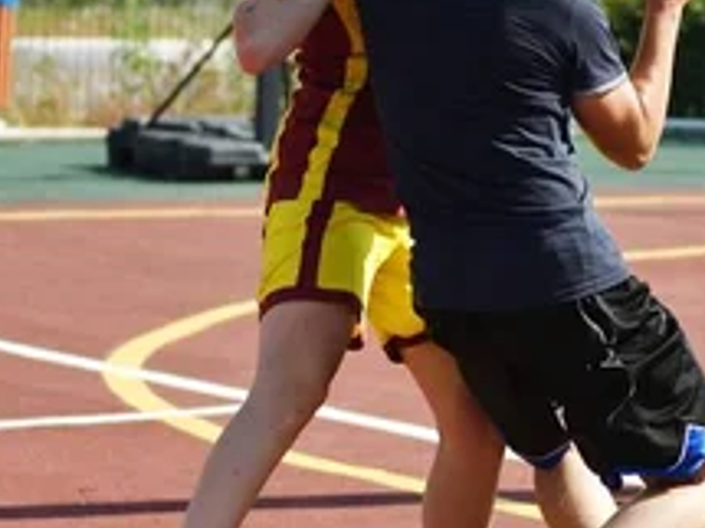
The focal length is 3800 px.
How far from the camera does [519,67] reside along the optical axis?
720 cm

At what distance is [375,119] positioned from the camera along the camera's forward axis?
25.7 ft

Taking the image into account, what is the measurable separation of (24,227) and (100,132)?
17.9 feet

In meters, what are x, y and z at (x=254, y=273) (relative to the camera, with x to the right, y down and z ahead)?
(-0.41, 0.04, 15.90)

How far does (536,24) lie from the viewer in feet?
23.5

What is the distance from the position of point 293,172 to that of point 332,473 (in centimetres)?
307

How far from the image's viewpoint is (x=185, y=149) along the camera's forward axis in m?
20.0

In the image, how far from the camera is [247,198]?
1918cm

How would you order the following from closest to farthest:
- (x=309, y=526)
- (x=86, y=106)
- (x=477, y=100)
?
(x=477, y=100)
(x=309, y=526)
(x=86, y=106)

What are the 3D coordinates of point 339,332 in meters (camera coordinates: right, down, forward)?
(-0.03, 0.14, 7.84)

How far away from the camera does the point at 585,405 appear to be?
7.34 metres

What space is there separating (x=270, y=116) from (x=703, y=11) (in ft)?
15.2

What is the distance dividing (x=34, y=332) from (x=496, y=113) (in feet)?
22.5

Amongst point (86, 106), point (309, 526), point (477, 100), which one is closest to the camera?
point (477, 100)

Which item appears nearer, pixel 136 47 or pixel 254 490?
pixel 254 490

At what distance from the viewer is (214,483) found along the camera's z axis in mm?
7714

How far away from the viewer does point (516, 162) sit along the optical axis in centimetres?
727

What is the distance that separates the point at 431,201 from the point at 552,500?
2.48 feet

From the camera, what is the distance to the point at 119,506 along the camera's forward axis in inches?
404

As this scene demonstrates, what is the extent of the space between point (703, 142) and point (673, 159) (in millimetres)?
1226

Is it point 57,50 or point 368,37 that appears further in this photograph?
point 57,50

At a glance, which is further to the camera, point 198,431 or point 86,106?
point 86,106

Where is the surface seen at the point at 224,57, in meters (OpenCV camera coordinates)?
(-0.83, -1.33, 24.58)
